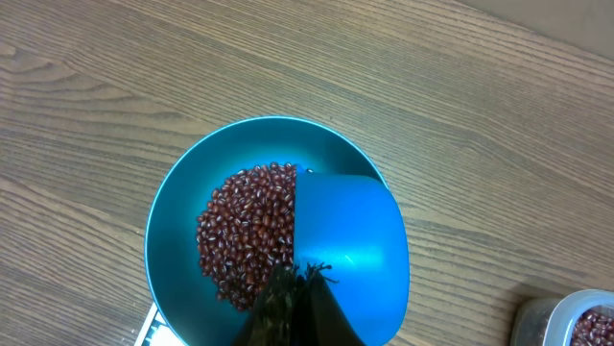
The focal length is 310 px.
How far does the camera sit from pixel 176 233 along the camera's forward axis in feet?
0.749

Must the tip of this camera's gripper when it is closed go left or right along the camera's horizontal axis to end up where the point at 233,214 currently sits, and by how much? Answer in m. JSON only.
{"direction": "left", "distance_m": 0.056}

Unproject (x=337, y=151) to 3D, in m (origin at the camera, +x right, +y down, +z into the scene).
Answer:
(0.025, -0.015, 0.233)

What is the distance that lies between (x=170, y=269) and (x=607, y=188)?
0.441m

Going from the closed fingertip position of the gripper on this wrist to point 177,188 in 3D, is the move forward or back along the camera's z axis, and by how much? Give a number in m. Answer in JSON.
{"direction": "forward", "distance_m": 0.123}

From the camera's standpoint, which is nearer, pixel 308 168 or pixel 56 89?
pixel 308 168

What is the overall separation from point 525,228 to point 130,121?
42.0 cm

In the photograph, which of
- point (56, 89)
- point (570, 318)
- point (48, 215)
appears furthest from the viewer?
point (56, 89)

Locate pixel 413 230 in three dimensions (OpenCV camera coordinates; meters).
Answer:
(0.109, 0.059, 0.312)

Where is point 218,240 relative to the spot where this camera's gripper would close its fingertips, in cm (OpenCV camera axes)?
(-6.8, 2.0, 15.0)

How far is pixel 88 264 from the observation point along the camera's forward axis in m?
0.285

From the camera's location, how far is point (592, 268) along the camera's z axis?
316 millimetres

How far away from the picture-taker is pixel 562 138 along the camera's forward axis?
34.3 centimetres

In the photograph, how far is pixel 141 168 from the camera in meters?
0.306

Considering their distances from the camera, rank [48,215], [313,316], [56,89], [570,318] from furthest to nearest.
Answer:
[56,89], [48,215], [570,318], [313,316]

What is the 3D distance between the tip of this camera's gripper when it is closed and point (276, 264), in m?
0.150

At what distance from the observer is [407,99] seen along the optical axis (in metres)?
0.340

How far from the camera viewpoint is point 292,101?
1.085 ft

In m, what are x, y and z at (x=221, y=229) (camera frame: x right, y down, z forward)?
(-0.065, 0.045, 0.245)

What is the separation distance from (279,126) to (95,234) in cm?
21.2

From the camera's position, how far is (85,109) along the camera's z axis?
314mm

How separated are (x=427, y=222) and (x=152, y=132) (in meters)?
0.294

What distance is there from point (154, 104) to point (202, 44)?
0.083 meters

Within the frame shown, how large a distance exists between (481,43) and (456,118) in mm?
102

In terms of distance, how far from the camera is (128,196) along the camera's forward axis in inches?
11.81

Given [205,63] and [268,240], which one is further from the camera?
[205,63]

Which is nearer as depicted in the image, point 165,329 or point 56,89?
point 165,329
